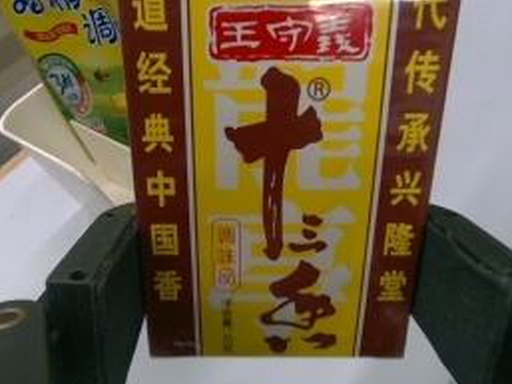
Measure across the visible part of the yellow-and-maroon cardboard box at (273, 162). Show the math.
Physical size ≈ 5.4 cm
Edges: (134, 162), (433, 162)
Size in pixels = 433 - 134 = 299 px
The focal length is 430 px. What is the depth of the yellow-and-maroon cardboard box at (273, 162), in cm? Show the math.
Depth = focal length * physical size / size in pixels = 430 * 5.4 / 299 = 7.8 cm
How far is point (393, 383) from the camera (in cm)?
19.2
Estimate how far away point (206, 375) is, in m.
0.22
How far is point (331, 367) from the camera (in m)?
0.20
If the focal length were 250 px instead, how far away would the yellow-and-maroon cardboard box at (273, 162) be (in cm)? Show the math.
Depth = focal length * physical size / size in pixels = 250 * 5.4 / 299 = 4.5 cm
